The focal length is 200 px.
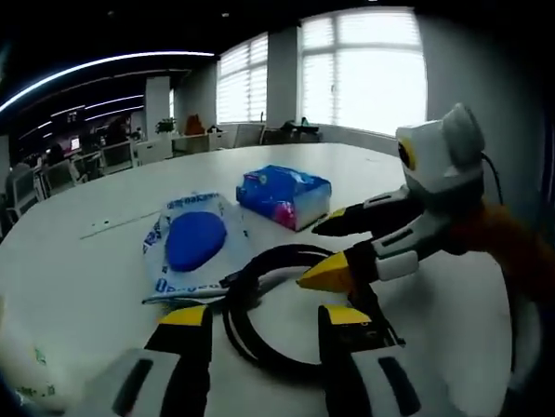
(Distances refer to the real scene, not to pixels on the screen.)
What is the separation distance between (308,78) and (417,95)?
1547mm

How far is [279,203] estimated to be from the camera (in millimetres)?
279

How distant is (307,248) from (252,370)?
0.129 m

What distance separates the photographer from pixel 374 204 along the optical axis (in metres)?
0.187

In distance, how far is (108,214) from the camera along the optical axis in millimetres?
292

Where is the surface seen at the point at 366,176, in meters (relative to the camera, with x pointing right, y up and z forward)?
(0.292, 0.106, 0.592)

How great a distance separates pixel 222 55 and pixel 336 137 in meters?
3.420

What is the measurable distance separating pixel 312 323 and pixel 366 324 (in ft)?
0.247

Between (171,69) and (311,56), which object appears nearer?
(311,56)

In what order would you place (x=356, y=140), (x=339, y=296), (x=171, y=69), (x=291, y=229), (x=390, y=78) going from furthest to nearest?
(x=171, y=69)
(x=356, y=140)
(x=390, y=78)
(x=291, y=229)
(x=339, y=296)

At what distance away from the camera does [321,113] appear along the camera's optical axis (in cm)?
239.9

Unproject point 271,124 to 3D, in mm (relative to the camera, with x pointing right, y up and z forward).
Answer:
(-84, 1356, 2972)

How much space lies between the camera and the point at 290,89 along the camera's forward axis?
2.547 metres

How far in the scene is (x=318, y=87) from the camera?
2.292 meters

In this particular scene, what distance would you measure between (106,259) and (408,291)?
1.226 feet

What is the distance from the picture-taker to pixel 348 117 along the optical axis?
84.35 inches

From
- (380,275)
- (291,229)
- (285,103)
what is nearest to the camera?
(380,275)

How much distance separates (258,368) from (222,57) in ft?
16.333

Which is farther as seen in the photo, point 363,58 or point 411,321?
point 363,58

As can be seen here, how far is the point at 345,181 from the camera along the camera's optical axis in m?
0.523

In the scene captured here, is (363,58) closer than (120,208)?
No

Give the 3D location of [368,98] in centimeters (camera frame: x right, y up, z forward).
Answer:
(106.2, 128.2, 184.5)

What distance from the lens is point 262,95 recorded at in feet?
9.961
